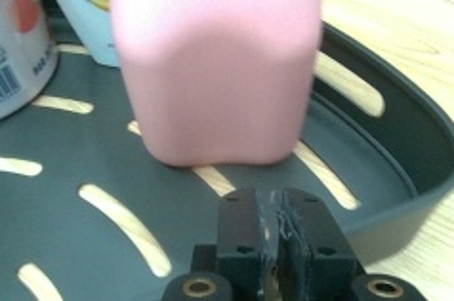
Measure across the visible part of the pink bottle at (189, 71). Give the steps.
Real size ≈ 6.4 cm
Edge pixels: (123, 71), (311, 71)
Size in pixels = 311 - 123 = 188 px
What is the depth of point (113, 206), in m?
0.170
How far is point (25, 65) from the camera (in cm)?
18.8
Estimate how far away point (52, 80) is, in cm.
20.9
